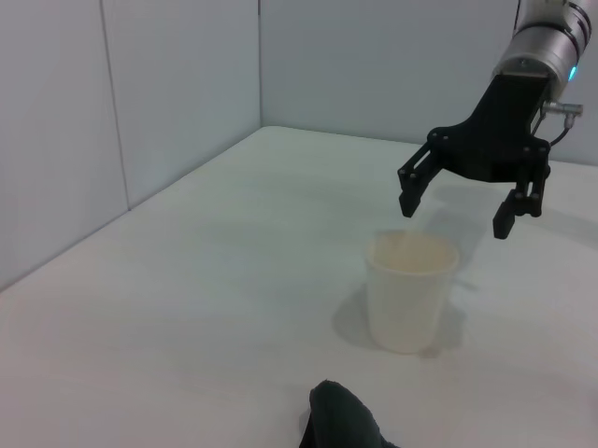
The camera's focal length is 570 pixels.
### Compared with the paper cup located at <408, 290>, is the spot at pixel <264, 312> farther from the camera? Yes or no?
Yes.

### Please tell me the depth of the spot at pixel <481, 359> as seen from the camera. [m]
0.46 m.

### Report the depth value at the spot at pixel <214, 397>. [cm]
41 cm.

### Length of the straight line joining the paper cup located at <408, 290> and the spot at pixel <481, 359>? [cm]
9 cm.

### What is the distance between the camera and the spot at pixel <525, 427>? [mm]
395 mm.

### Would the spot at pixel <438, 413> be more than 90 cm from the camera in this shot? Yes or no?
No.

